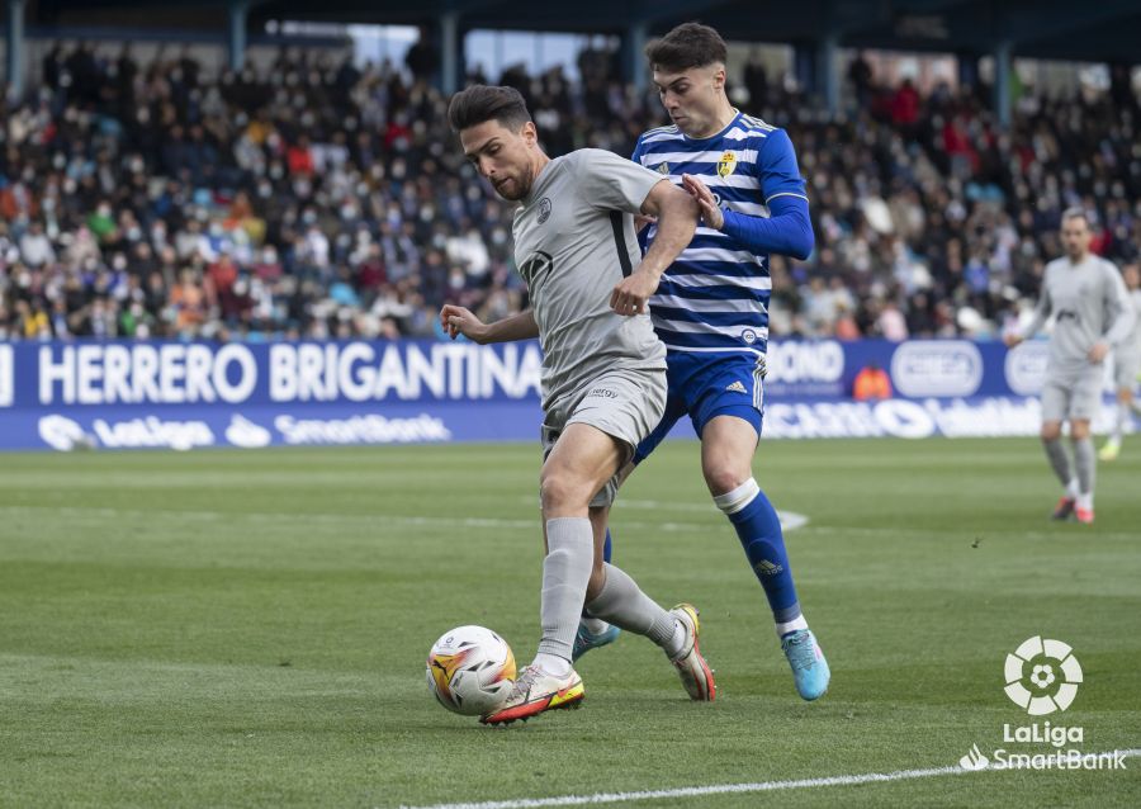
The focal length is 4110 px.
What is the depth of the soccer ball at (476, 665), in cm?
1235.2
